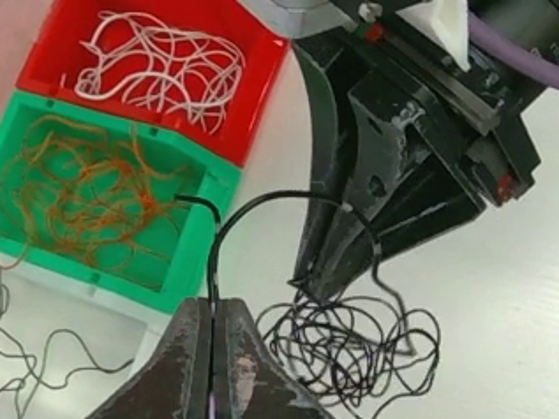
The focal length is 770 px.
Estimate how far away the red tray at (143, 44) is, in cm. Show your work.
Physical span ≈ 18.3 cm
Endpoints: (51, 12), (271, 90)
Span in the image = √((271 - 51)² + (90 - 12)²) = 233 px
Distance from the camera = focal length · physical span / span in the image = 770 · 18.3 / 233 = 60.5 cm
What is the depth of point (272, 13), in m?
0.206
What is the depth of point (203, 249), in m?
0.560
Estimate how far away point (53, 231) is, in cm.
61.2
